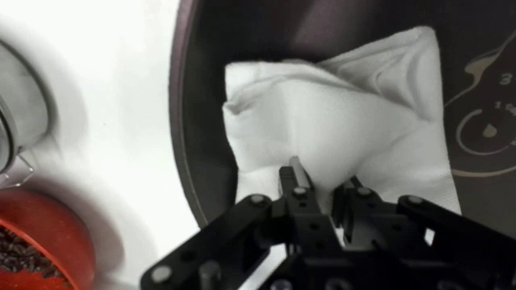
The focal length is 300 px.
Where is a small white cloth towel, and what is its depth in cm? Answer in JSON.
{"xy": [344, 112], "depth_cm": 14.1}
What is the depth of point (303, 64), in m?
0.149
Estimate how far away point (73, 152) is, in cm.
23.8
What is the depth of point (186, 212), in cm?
24.6
